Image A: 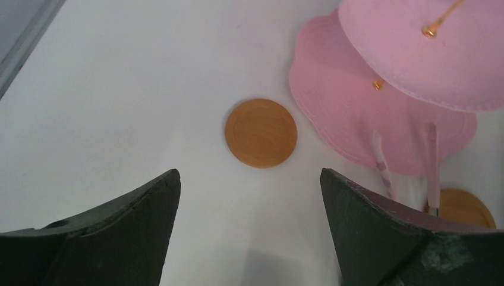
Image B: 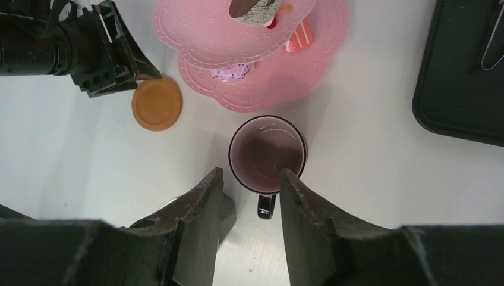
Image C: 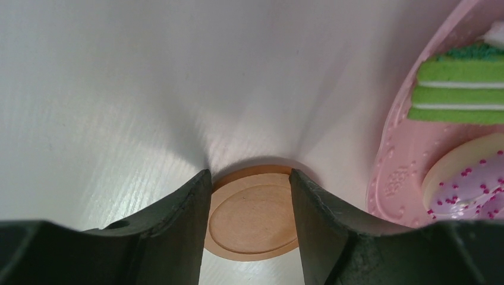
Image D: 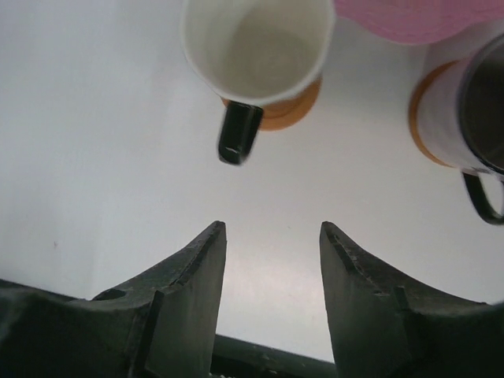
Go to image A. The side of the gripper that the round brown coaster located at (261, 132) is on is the right.
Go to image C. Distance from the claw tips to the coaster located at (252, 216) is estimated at 3.8 centimetres.
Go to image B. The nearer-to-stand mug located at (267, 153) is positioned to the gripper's right.
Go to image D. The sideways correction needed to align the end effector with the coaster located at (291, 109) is 1.5 centimetres right.
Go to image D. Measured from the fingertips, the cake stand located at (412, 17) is 22.8 centimetres away.
